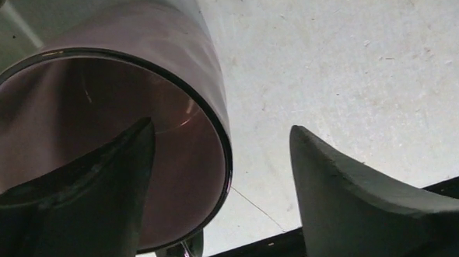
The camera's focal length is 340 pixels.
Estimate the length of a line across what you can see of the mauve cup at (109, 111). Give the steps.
True size ≈ 7.6 cm
Edges: (8, 67), (232, 164)
Size in the image = √((232 - 8)² + (164 - 67)²) = 244 px
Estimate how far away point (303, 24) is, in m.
0.183
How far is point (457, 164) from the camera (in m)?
0.233
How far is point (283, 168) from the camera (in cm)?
22.9
